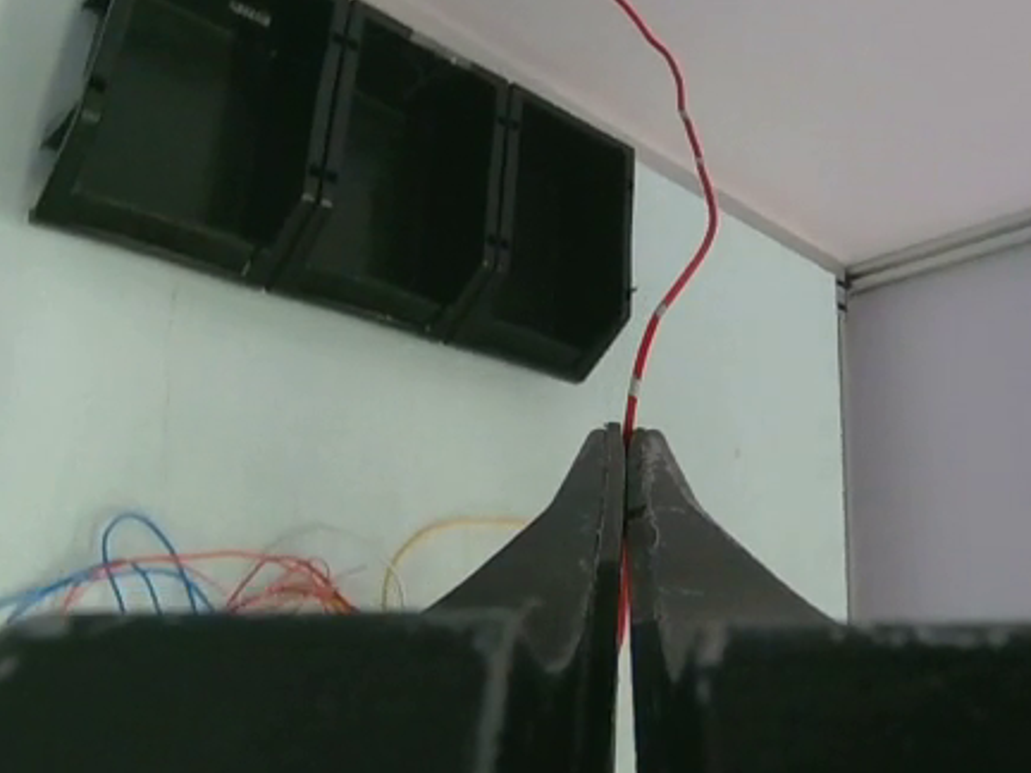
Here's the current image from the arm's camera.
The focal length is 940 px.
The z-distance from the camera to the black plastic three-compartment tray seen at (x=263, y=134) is 57cm.
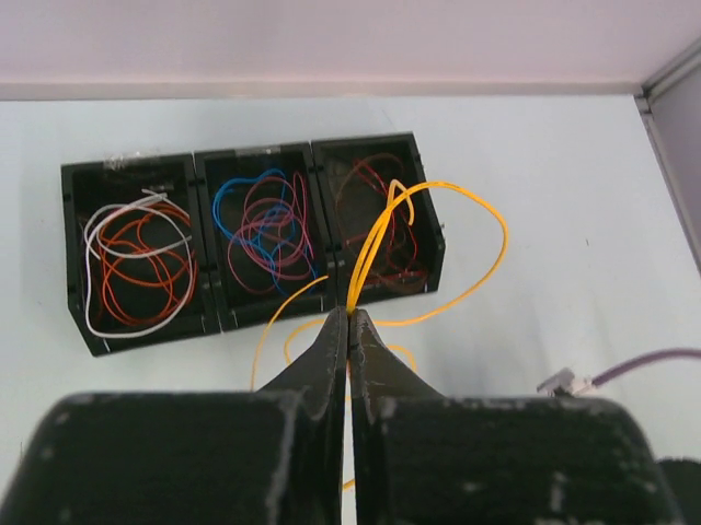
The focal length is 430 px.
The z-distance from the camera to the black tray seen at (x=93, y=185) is 43cm.
